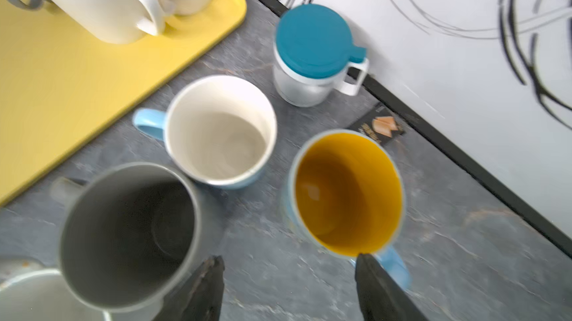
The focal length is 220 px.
Q1. Hooking the grey mug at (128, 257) and towing it rightward across the picture would take it which way, away from the centre or toward the centre?
A1. Toward the centre.

Q2. Would shifting the gripper to the left, as the camera sees it, shrink its sideways misalignment with the grey mug?
A2. Yes.

